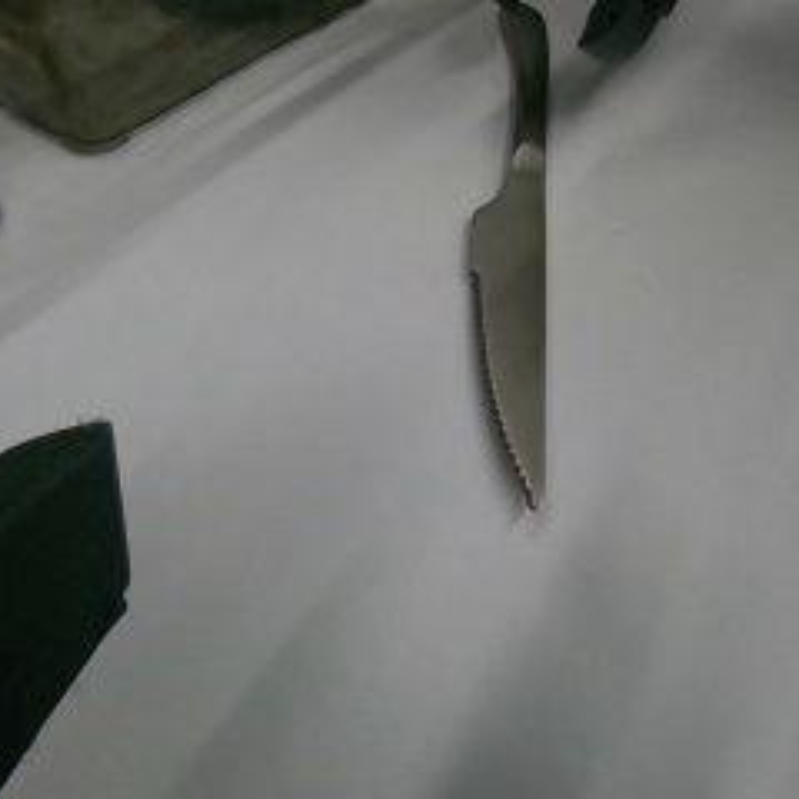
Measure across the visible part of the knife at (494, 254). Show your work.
True size ≈ 2.1 cm
Endpoints: (467, 254), (544, 254)
Size in pixels = 544 − 467 = 77 px
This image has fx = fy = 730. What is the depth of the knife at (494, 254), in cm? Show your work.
Distance from the camera = focal length × true size ÷ size in pixels = 730 × 2.1 ÷ 77 = 19.9 cm
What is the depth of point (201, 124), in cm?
22.5
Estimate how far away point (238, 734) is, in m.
0.124
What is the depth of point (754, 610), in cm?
15.0
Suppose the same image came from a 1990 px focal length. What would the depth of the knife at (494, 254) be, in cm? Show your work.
Distance from the camera = focal length × true size ÷ size in pixels = 1990 × 2.1 ÷ 77 = 54.3 cm
